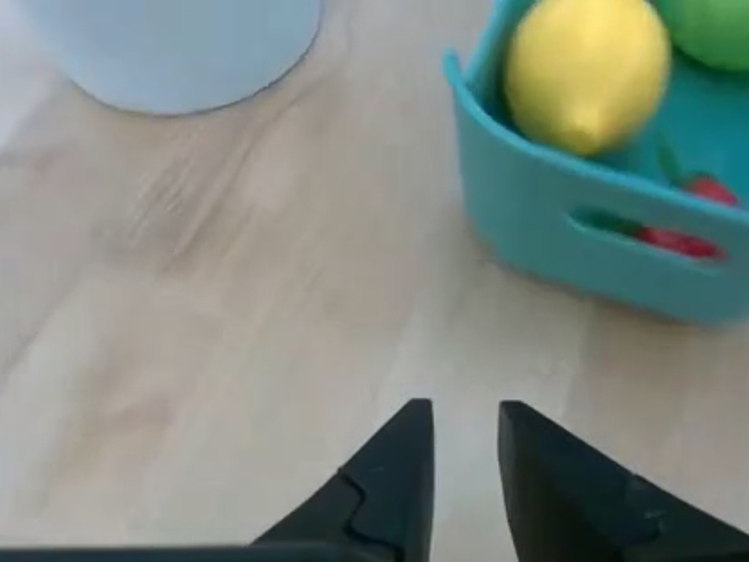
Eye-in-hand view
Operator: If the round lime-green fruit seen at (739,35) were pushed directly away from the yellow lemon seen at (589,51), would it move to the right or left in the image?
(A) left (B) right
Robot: (B) right
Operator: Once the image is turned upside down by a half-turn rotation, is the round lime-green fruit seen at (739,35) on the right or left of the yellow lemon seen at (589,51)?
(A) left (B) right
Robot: (A) left
